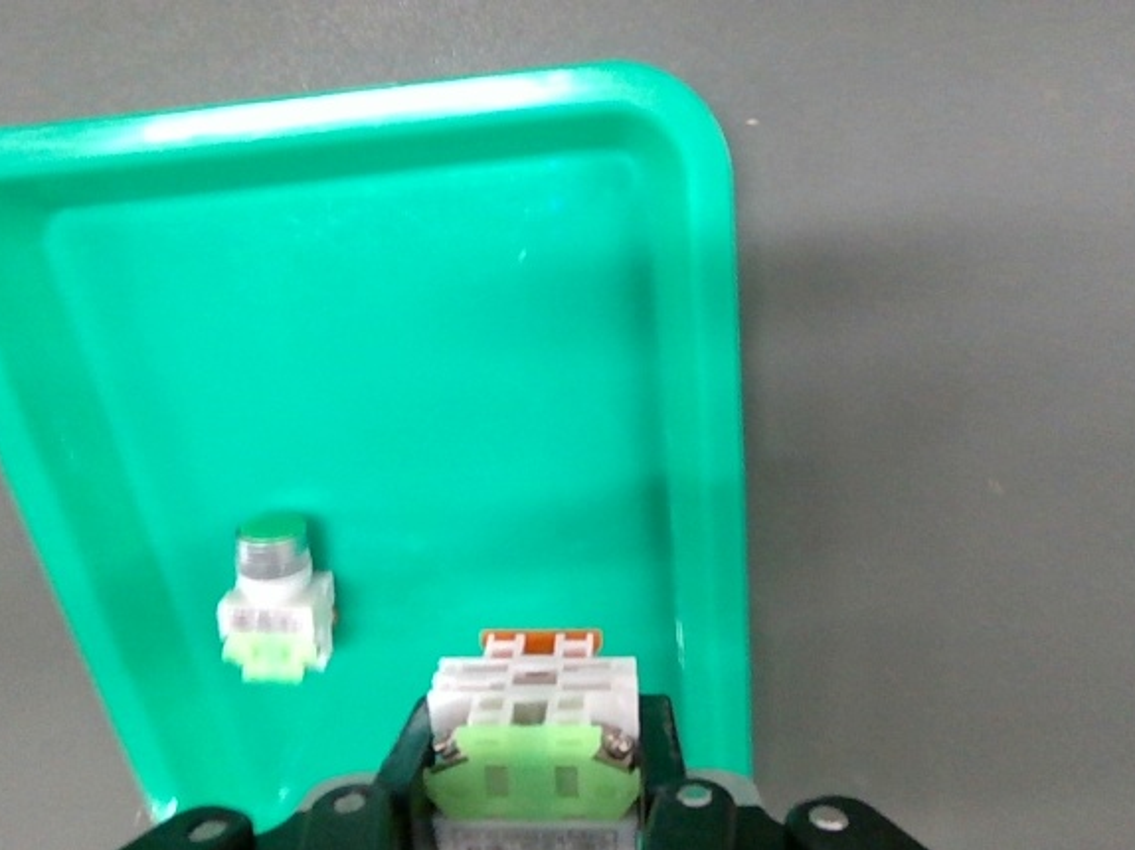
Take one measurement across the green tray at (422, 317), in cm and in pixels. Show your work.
True size ≈ 26.1 cm
Edges: (14, 490), (737, 411)
Size in the image = √((737 − 14)² + (490 − 411)²) = 727 px
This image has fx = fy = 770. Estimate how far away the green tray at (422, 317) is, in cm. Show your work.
Depth = focal length × true size / size in the image = 770 × 26.1 / 727 = 27.6 cm
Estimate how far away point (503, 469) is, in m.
0.31
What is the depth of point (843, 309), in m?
0.29
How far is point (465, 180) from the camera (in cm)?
26.6
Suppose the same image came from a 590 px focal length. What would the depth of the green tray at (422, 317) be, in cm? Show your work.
Depth = focal length × true size / size in the image = 590 × 26.1 / 727 = 21.2 cm
